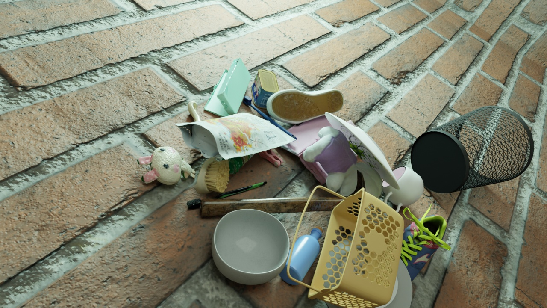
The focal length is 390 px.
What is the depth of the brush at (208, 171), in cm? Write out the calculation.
Edge pixels: (195, 101), (202, 194)
Physical size parallel to the image plane: about 19.6 cm
Size in the image = sqrt((202 - 195)^2 + (194 - 101)^2) = 93 px
Distance = focal length * physical size / size in the image = 390 * 19.6 / 93 = 82.2 cm
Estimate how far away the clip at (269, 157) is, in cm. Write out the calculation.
Edge pixels: (260, 152), (280, 165)
Physical size parallel to the image plane: about 5.4 cm
Size in the image = sqrt((280 - 260)^2 + (165 - 152)^2) = 24 px
Distance = focal length * physical size / size in the image = 390 * 5.4 / 24 = 87.8 cm
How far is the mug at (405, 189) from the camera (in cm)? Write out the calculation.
Edge pixels: (385, 202), (416, 172)
Physical size parallel to the image plane: about 10.1 cm
Size in the image = sqrt((416 - 385)^2 + (202 - 172)^2) = 43 px
Distance = focal length * physical size / size in the image = 390 * 10.1 / 43 = 91.6 cm
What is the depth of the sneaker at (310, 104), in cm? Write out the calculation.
Edge pixels: (266, 106), (342, 106)
Physical size parallel to the image plane: about 20.1 cm
Size in the image = 342 - 266 = 76 px
Distance = focal length * physical size / size in the image = 390 * 20.1 / 76 = 103.1 cm
